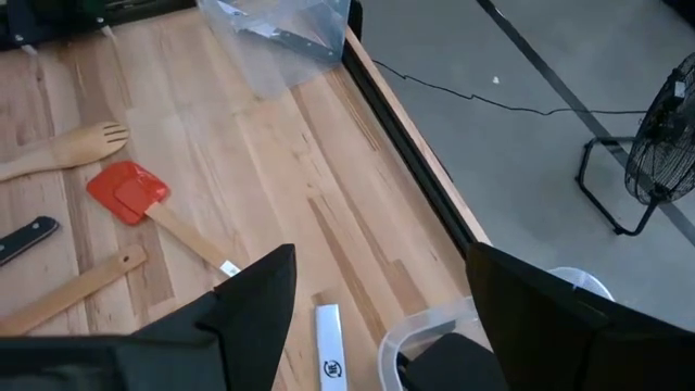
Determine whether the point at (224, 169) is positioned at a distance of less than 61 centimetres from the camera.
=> yes
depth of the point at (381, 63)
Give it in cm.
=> 167.4 centimetres
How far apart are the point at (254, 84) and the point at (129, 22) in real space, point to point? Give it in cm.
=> 25.7 centimetres
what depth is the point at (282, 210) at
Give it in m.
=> 0.441 metres
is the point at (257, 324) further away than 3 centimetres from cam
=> yes
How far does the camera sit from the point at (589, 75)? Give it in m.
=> 1.766 metres
